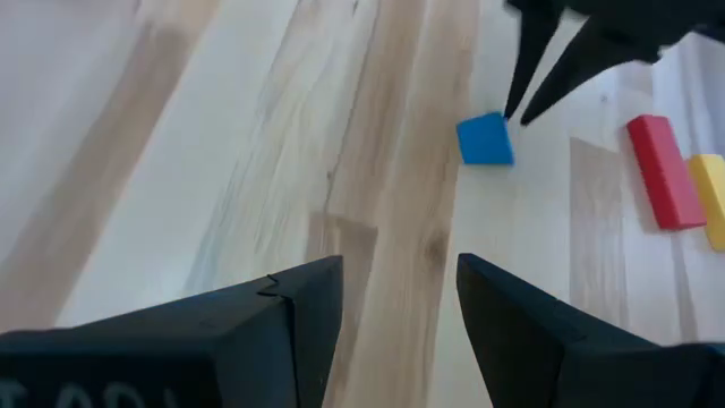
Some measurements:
Along the line the hand is pointing, how far ahead of the fingertips does the red block lie?
a: 9.7 cm
b: 16.4 cm
c: 5.8 cm
b
How far off are the gripper fingertips from the yellow cube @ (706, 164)?
a: 32.0 cm
b: 17.3 cm
a
is the red block left of the jaws
a: Yes
b: No
b
